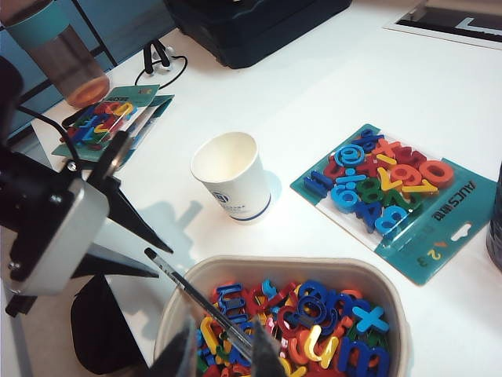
Tell me whether the jaws would still fall short of the paper cup @ <225, 164> once pushed 700 millimetres along their axis. True or false?
false

